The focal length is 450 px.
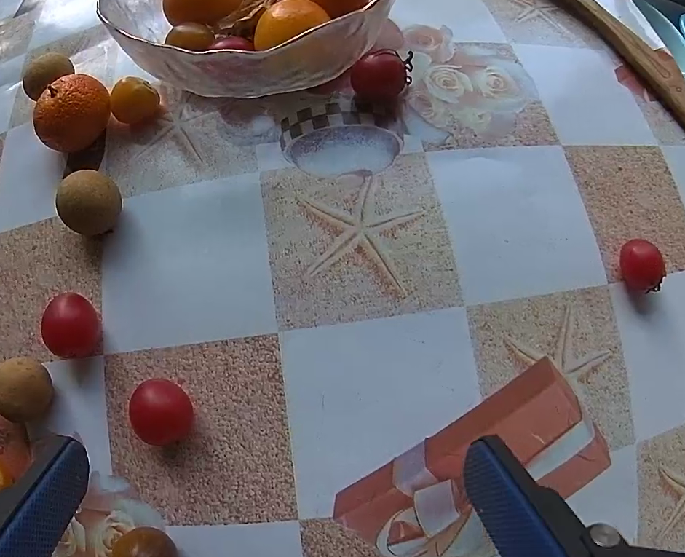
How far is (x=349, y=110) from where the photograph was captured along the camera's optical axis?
17.9 centimetres

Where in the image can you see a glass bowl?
[140,35]

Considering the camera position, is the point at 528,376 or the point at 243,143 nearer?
the point at 528,376

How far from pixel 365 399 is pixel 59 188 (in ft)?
0.444

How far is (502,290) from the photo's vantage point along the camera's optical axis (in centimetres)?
15.7

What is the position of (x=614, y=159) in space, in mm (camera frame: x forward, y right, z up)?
(177, 129, 57)

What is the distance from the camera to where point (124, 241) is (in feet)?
0.522

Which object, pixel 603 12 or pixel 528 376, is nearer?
pixel 528 376

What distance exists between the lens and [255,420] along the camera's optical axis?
141 mm

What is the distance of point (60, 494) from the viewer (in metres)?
0.079

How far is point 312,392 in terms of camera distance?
14.4 cm

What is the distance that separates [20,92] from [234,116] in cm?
13.6

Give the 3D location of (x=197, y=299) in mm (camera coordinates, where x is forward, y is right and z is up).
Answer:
(153, -51, -7)

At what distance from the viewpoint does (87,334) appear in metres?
0.134

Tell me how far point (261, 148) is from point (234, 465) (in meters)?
0.120

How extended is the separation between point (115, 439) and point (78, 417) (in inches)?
0.70

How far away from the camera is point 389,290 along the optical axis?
155 millimetres

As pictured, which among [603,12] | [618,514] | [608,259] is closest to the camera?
[618,514]
